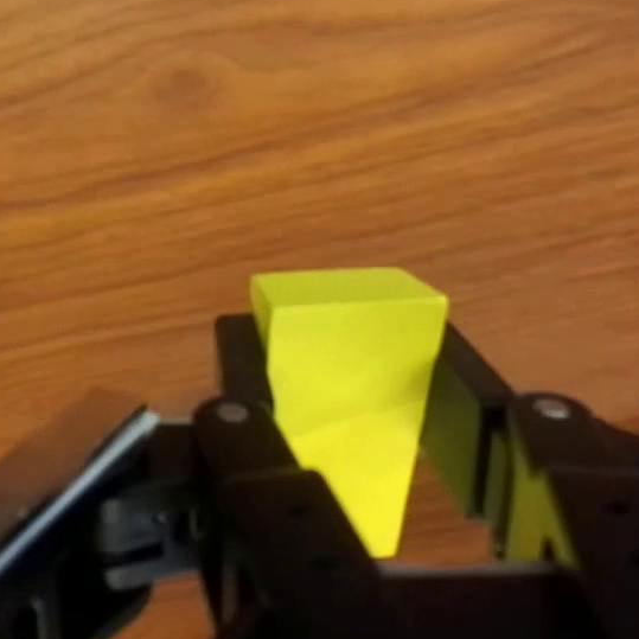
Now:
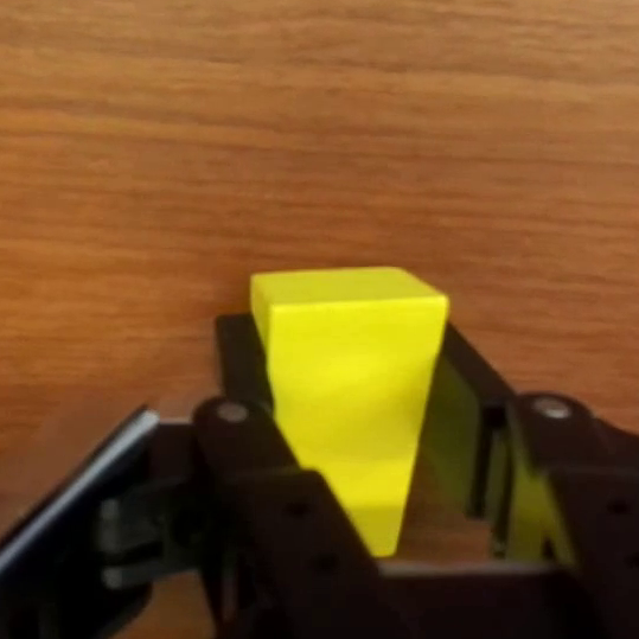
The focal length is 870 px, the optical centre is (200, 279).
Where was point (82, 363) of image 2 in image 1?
hidden
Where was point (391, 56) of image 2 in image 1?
[263, 250]
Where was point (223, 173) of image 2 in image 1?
[180, 346]
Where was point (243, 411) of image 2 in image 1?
on the gripper
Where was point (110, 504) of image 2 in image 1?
on the gripper
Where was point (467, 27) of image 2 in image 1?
[304, 221]
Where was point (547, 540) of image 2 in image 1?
on the gripper
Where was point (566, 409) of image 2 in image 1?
on the gripper
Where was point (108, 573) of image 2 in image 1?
on the gripper
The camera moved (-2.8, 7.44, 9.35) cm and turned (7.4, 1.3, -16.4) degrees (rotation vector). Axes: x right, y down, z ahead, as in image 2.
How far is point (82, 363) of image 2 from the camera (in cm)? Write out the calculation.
Match in image 1: hidden, so can't triangulate
Depth by eye ~ 18.6 cm
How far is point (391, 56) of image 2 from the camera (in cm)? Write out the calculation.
Match in image 1: (263, 250)
Lens distortion: small
Without the rotation = (263, 250) rotated by (-7.4, -1.3, 16.4) degrees = (233, 377)
Parallax in y = 377 - 56 = 321 px
Pixels from centre = 377 - 279 = 98 px
Depth = (focal length * move down - pixels from centre * move ahead) / parallax = (870 * 7.44 - 98 * 9.35) / 321 = (6472.8 - 916.3) / 321 = 5556.5 / 321 = 17.3 cm
